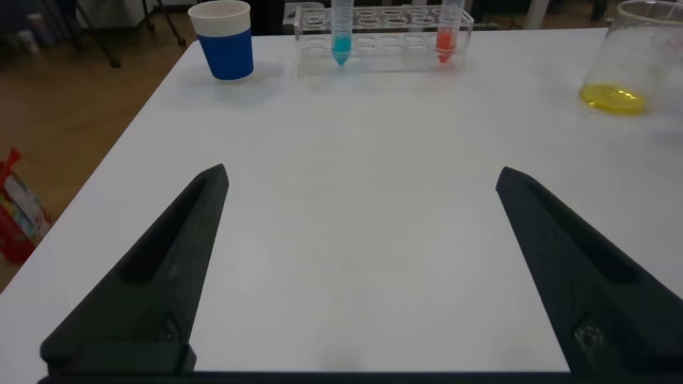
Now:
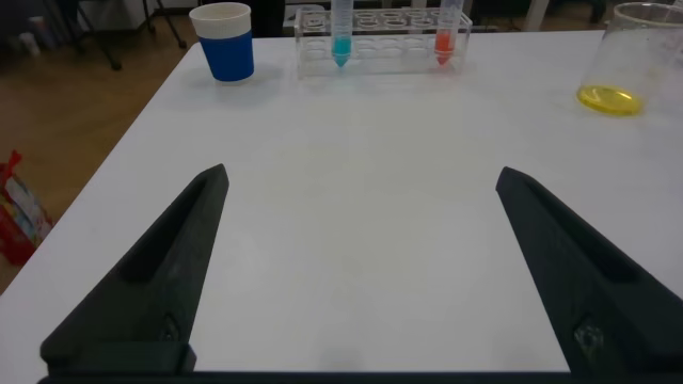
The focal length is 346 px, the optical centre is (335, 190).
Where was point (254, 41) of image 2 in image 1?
[253, 38]
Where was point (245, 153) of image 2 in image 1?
[245, 152]
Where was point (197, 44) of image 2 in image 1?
[196, 42]
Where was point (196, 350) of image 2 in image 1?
[196, 350]
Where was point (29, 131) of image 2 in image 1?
[28, 129]
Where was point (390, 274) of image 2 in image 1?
[390, 275]
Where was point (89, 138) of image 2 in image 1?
[88, 136]
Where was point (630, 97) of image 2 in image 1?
[633, 96]
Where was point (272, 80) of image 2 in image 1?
[272, 78]
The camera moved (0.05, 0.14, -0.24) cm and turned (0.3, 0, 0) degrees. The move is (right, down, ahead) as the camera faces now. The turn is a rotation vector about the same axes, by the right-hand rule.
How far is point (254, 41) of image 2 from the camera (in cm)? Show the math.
Same point in image 1: (253, 38)
Lens distortion: small
Corrected for the turn = (253, 38) rotated by (-0.3, 0, 0) degrees = (253, 40)
Disparity in x = 253 − 254 = -1 px, too small to triangulate
Depth ≈ 60.8 cm
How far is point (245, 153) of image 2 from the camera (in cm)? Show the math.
Same point in image 1: (245, 152)
Lens distortion: small
Corrected for the turn = (245, 152) rotated by (-0.3, 0, 0) degrees = (245, 154)
Disparity in y = 154 − 153 = 1 px, too small to triangulate
Depth ≈ 37.3 cm
